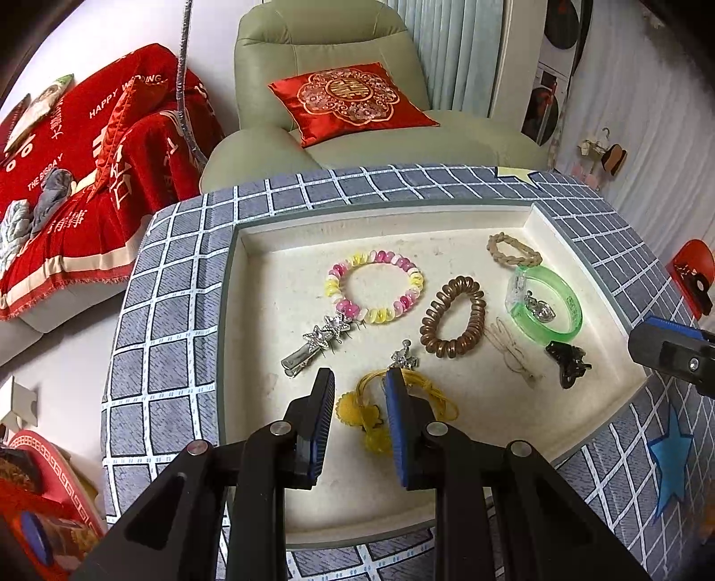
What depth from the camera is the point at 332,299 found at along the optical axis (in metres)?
0.17

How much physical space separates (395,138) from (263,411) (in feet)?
2.26

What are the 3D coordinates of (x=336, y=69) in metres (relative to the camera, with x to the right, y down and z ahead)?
(-0.081, -0.789, 0.669)

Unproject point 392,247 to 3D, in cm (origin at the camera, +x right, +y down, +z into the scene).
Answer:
(2.6, -4.8, 22.3)

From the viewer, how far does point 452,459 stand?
0.07 m

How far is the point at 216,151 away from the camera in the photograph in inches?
20.23

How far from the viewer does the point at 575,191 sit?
35.5cm

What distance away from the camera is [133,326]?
16.6 centimetres

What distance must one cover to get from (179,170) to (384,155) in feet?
1.64

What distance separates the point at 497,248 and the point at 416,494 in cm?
20.3

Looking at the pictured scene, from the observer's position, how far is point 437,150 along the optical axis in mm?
574

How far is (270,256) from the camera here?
21.4cm

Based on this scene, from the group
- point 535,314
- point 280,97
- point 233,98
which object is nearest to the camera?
point 535,314

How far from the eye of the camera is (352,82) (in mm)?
648

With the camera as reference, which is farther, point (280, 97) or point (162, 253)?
point (280, 97)

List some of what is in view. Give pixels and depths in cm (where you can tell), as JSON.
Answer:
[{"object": "green armchair", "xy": [358, 134], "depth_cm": 62.5}, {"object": "cream tray", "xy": [277, 242], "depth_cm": 21.2}, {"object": "green bangle", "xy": [548, 306]}, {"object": "star clip", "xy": [313, 342], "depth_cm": 16.0}, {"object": "braided brown band", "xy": [514, 250]}, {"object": "pink-yellow bead bracelet", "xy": [376, 286]}]

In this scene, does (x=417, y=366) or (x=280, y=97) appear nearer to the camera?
(x=417, y=366)

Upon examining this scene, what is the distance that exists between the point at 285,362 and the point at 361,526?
10.2 cm
